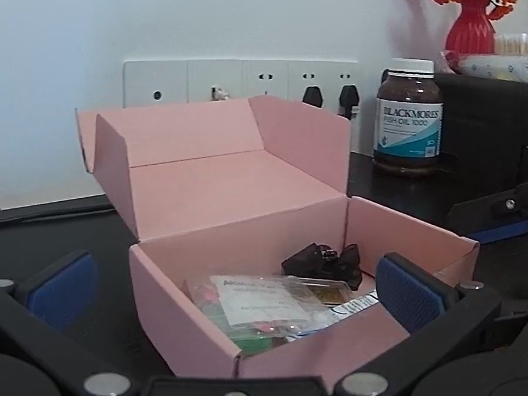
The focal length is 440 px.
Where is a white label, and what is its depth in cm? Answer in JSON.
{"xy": [406, 128], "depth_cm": 56.3}
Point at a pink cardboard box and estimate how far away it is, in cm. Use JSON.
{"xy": [223, 186], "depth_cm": 33.0}
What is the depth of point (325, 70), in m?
0.692
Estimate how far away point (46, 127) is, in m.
0.476
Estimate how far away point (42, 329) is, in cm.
7.4
